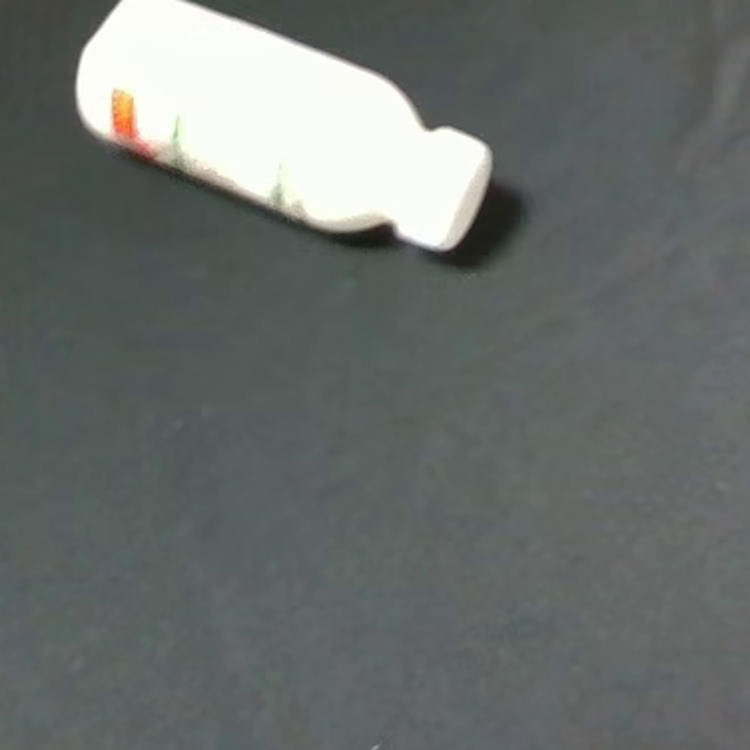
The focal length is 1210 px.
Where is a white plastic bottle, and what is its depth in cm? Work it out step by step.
Pixel: (202, 92)
Opposite edges: (86, 47), (479, 204)
Size in the image = √((479 − 86)² + (204 − 47)²) = 423 px
Real size ≈ 15.5 cm
Depth = focal length × real size / size in the image = 1210 × 15.5 / 423 = 44.3 cm
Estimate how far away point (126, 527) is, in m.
0.414
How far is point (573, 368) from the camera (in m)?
0.431
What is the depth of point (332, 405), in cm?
43.0
